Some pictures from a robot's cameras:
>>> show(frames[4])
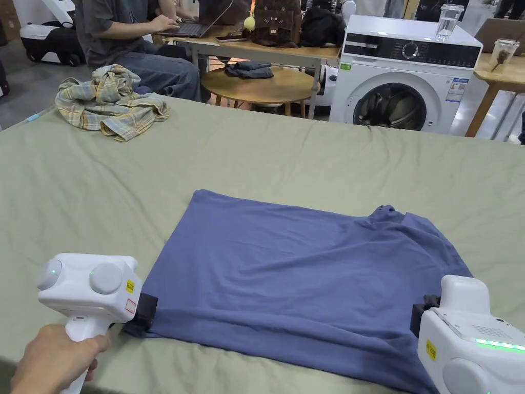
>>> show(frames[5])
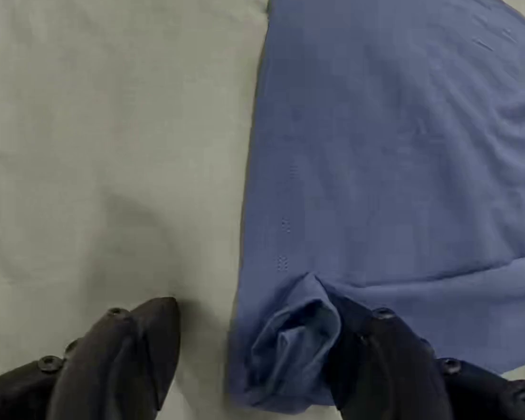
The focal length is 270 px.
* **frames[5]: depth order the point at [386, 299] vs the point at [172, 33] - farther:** The point at [386, 299].
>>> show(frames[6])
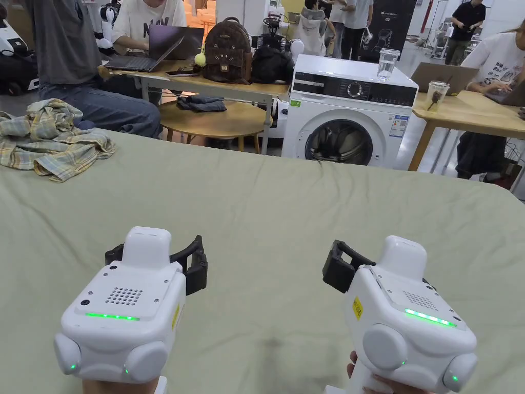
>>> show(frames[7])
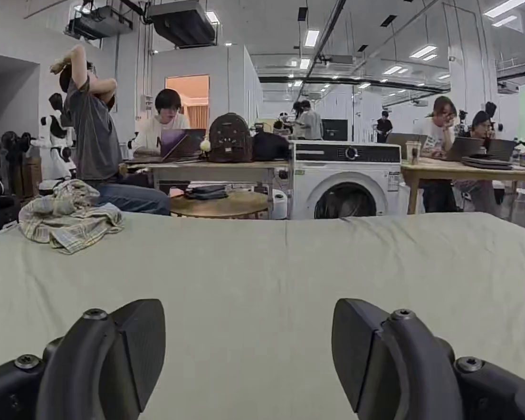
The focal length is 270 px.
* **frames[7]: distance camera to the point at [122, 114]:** 5253 millimetres.
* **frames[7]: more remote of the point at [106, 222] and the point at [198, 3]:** The point at [198, 3].
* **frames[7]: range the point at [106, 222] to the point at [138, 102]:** 5669 millimetres.
